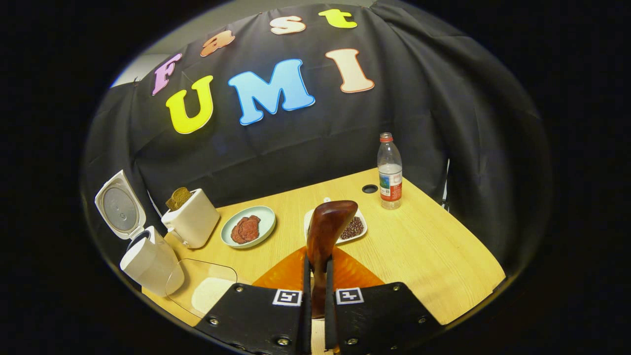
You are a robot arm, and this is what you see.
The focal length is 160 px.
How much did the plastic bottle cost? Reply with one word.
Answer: Unknown
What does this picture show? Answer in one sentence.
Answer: A gripper holds a dark brown wooden object over a light wooden table with a toaster, an open white appliance, dishes of food and a plastic bottle, in front of a black cloth with colourful letters.
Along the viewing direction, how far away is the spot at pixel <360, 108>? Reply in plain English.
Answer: Looks like 61.1 centimetres.
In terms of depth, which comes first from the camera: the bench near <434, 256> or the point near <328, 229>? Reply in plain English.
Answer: That's the point near <328, 229>.
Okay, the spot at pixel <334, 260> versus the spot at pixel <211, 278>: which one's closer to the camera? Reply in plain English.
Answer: The spot at pixel <334, 260> is the nearer one.
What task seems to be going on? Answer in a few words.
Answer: Handling a brown wooden object with a gripper
